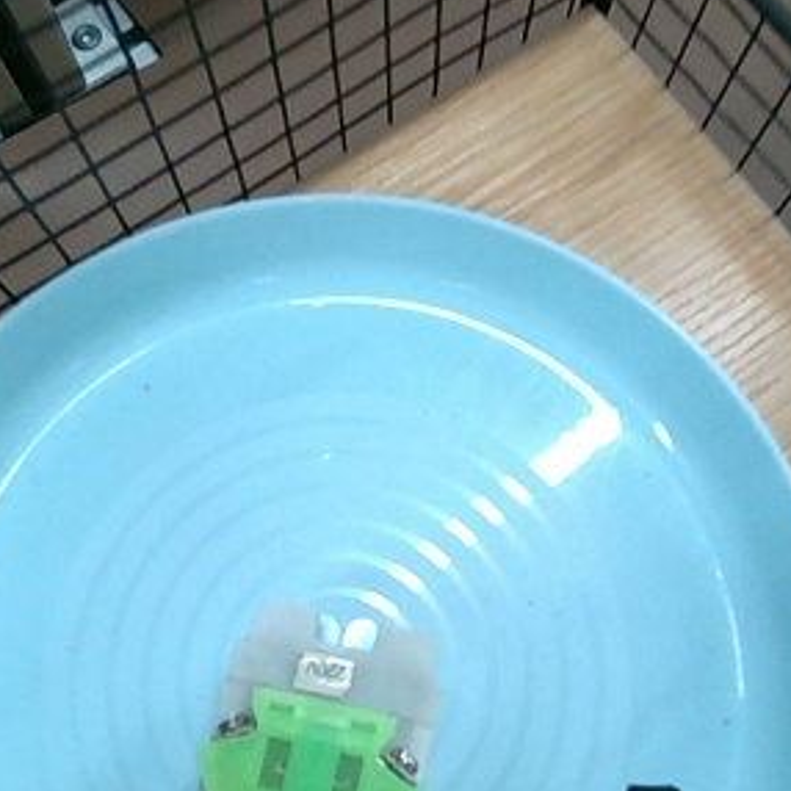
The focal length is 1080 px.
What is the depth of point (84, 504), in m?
0.214
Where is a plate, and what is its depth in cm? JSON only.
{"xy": [347, 405], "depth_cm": 22.4}
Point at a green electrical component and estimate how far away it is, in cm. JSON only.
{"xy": [313, 764], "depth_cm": 17.4}
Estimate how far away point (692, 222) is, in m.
0.240
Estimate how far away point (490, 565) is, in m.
0.217
